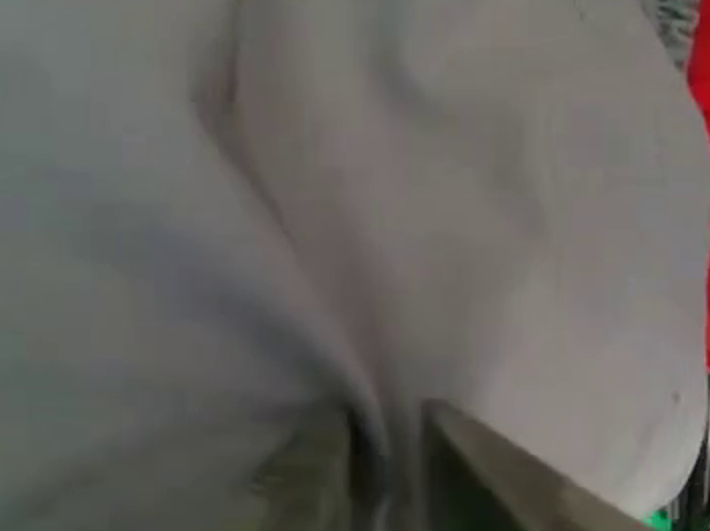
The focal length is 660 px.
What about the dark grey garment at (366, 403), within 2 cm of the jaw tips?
Yes.
